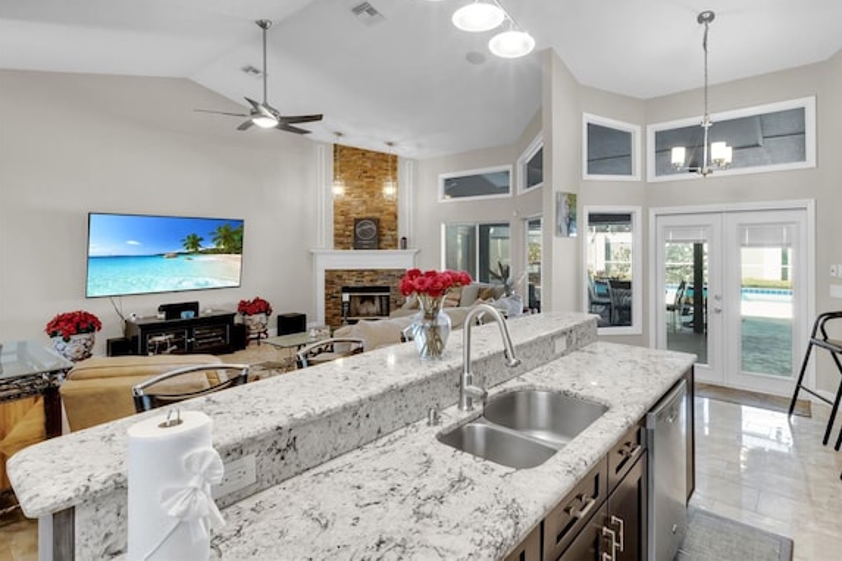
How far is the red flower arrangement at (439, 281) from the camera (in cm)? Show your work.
Opposite edges: (400, 281), (471, 283)
Real size ≈ 28.4 cm
Size in the image = √((471 - 400)² + (283 - 281)²) = 71 px
Focal length ≈ 420 px
Distance from the camera = focal length · real size / size in the image = 420 · 28.4 / 71 = 168.0 cm
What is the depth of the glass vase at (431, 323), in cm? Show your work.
Opposite edges: (430, 296), (431, 360)
Real size ≈ 25.8 cm
Size in the image = √((431 - 430)² + (360 - 296)²) = 64 px
Distance from the camera = focal length · real size / size in the image = 420 · 25.8 / 64 = 169.3 cm
